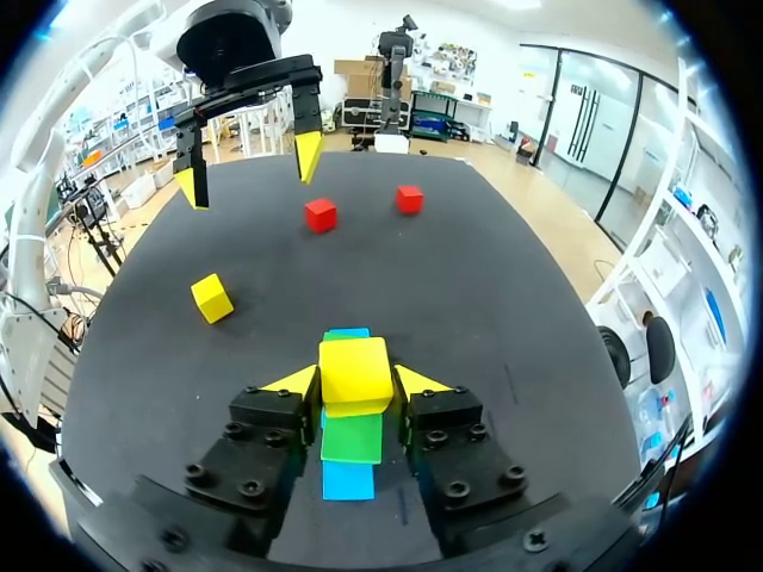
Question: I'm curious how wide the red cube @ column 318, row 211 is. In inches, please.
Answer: About 1.6 inches.

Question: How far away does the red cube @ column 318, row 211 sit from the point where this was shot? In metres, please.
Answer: About 0.300 metres.

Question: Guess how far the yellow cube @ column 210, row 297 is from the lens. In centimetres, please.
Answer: About 20.0 centimetres.

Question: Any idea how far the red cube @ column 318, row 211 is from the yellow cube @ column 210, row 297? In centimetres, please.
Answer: About 16.5 centimetres.

